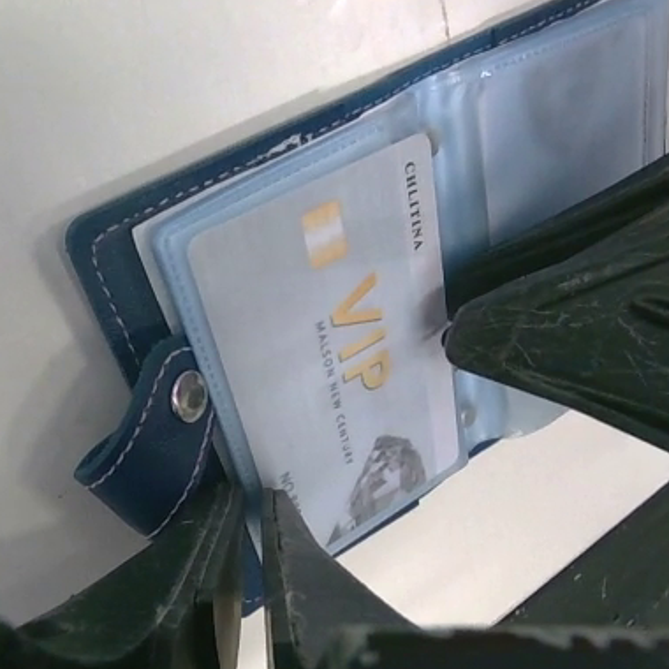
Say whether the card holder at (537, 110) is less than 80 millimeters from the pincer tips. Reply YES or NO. NO
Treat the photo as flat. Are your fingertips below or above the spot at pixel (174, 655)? above
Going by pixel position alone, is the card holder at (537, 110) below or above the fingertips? above
